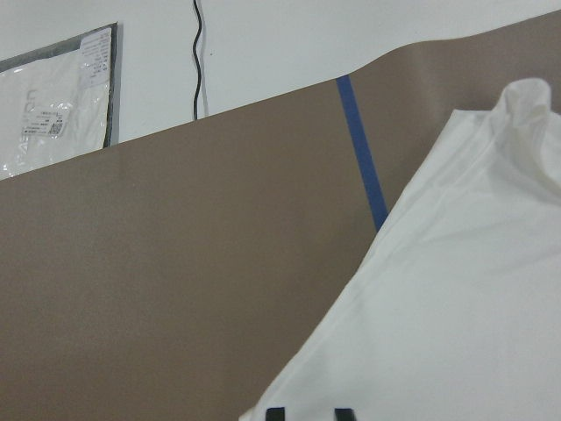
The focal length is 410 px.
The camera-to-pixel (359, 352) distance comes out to 24.9 centimetres.
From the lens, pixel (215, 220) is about 30.6 centimetres away.
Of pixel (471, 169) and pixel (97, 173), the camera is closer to pixel (471, 169).
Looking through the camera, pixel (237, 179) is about 31.4 centimetres away.
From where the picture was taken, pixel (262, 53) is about 43.8 centimetres away.
